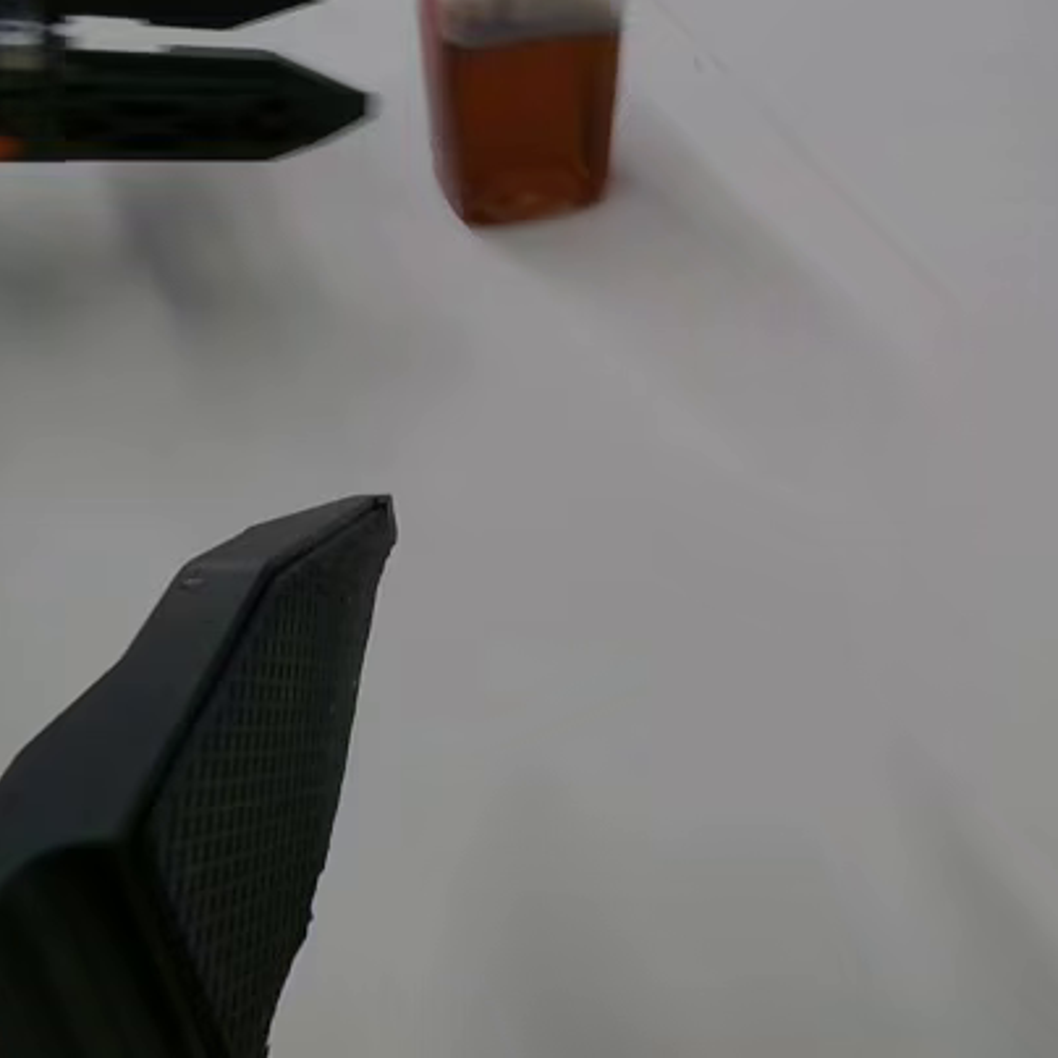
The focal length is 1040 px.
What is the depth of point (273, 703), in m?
0.071
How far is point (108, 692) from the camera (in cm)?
6.4
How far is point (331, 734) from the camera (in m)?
0.083
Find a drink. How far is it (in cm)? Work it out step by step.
Pixel: (522, 108)
Opposite edges: (524, 41), (534, 218)
Apparent span = sqrt((534 - 524)**2 + (218 - 41)**2) = 177 px
Actual span ~ 5.9 cm
Distance from the camera = focal length * actual span / apparent span = 1040 * 5.9 / 177 = 34.7 cm
